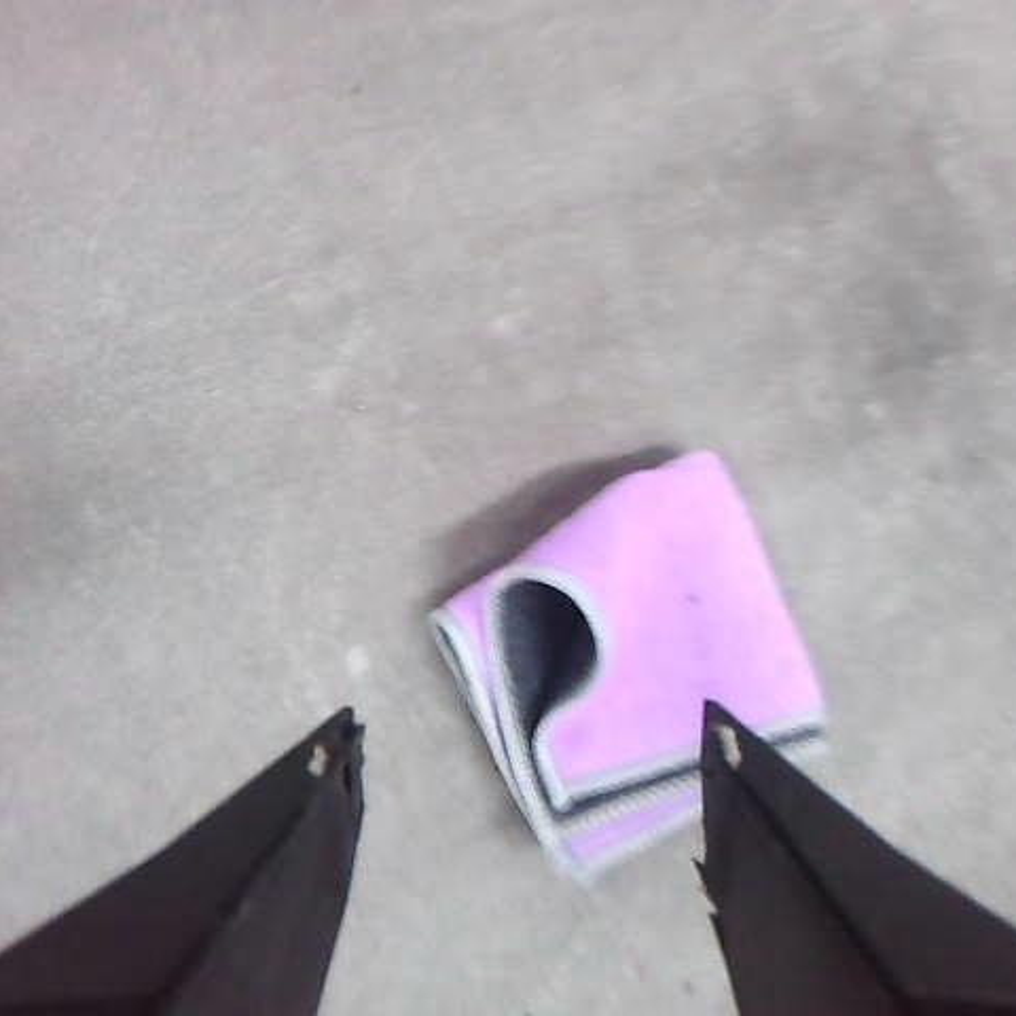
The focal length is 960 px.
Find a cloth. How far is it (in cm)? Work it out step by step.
Pixel: (642, 655)
Endpoints: (487, 742), (777, 584)
Size in the image = sqrt((777 - 487)**2 + (742 - 584)**2) = 330 px
True size ~ 12.6 cm
Distance from the camera = focal length * true size / size in the image = 960 * 12.6 / 330 = 36.7 cm
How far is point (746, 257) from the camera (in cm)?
43.2
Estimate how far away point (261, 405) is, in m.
0.355
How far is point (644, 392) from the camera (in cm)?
40.3
